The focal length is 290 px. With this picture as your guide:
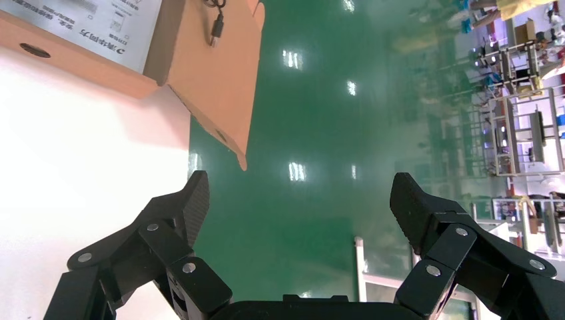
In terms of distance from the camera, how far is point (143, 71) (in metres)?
0.290

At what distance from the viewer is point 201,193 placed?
0.448ft

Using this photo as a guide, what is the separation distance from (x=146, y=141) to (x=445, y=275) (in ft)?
0.888

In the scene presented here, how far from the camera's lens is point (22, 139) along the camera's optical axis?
0.220m

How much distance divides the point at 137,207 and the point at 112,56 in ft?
0.473

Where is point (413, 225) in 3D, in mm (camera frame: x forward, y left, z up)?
(128, -57, -28)

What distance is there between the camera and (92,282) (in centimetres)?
7.7

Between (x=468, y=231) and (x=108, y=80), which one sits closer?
(x=468, y=231)

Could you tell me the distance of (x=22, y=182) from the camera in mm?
218

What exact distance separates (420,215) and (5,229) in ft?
0.895

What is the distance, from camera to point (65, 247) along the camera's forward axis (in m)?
0.229

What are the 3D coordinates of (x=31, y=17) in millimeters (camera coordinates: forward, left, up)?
(231, 202, 117)

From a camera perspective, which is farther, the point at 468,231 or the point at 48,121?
the point at 48,121

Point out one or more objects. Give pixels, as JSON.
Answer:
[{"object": "box lid", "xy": [207, 73]}]

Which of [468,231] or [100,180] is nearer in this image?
[468,231]

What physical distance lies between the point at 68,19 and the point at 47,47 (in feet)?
0.197

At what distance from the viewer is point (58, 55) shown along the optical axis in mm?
216

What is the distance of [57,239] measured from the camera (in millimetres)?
226
